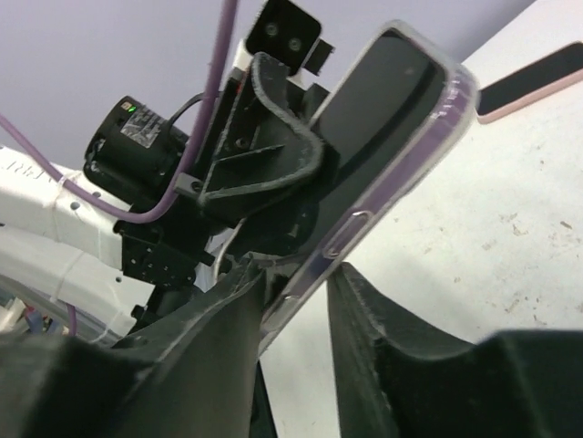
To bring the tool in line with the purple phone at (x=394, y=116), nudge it right.
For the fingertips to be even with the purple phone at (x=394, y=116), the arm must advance 20 mm.
